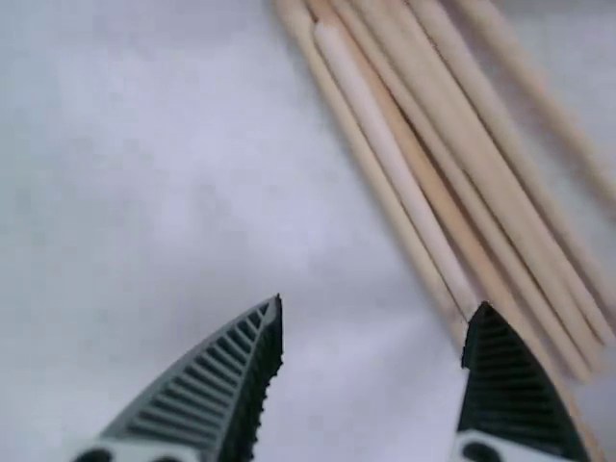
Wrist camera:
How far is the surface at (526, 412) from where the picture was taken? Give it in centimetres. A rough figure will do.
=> 8
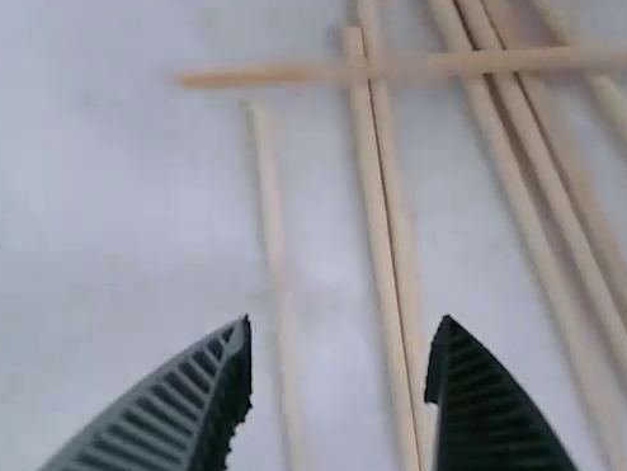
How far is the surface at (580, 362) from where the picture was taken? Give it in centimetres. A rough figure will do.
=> 19
